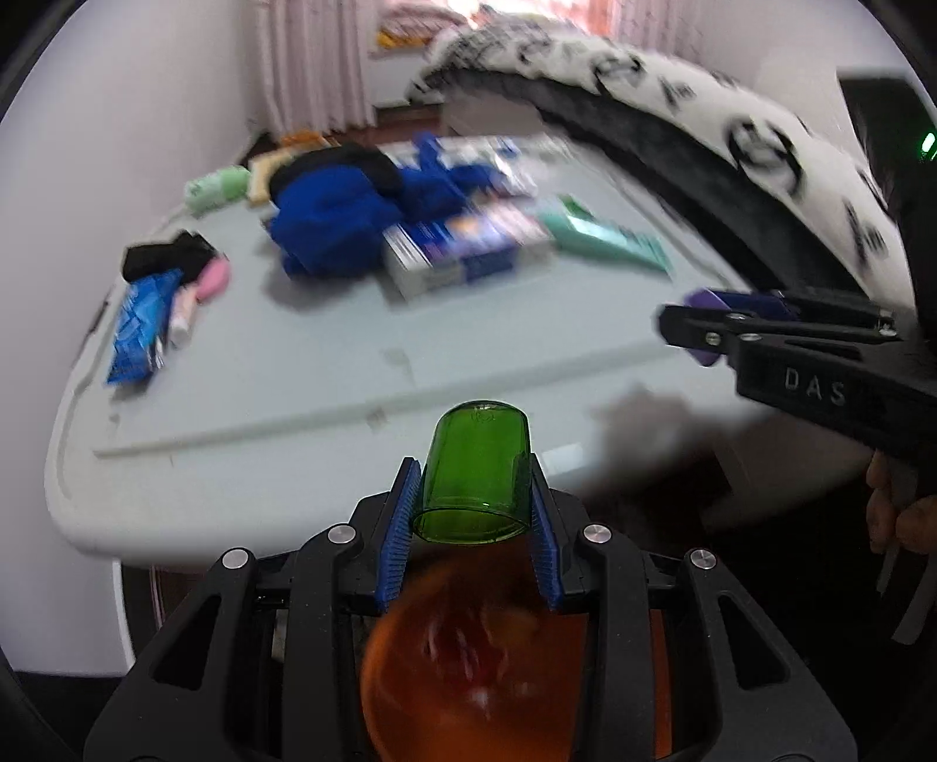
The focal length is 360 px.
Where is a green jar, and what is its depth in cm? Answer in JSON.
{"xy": [476, 477], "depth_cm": 9.7}
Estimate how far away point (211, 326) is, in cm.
21.8
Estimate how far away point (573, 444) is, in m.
0.18
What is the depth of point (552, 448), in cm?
17.6
